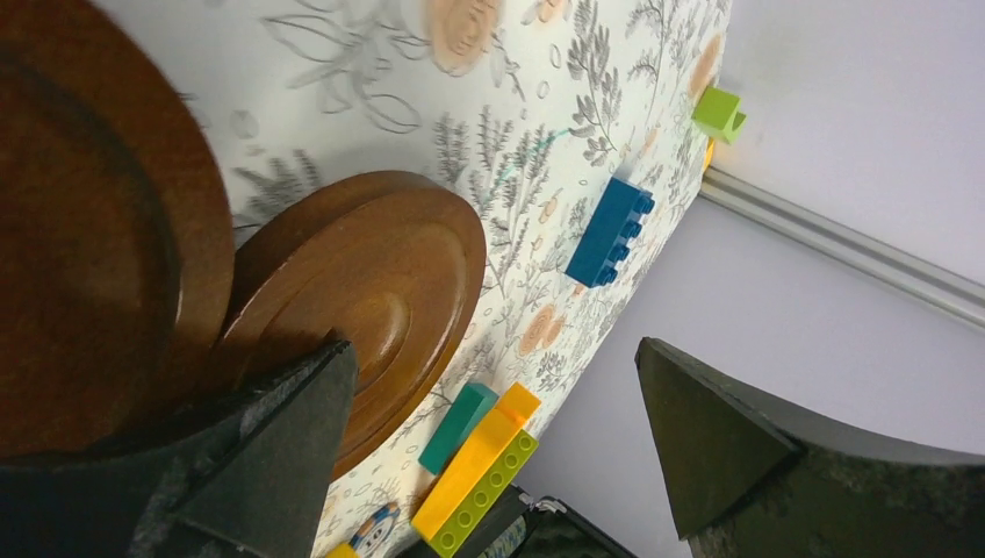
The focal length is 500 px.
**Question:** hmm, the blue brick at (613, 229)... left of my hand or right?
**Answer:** The answer is right.

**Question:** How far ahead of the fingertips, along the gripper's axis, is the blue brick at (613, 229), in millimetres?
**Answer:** Looks like 129 mm.

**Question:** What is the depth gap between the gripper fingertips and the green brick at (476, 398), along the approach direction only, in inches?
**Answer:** About 1.6 in.

